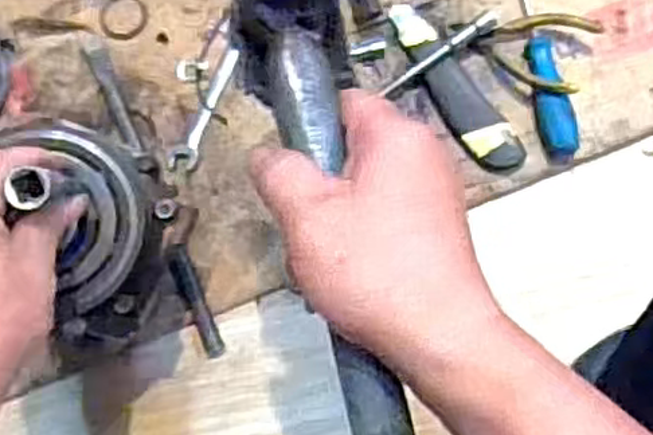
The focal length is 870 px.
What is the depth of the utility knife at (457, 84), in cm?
69.7
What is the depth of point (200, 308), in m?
0.67
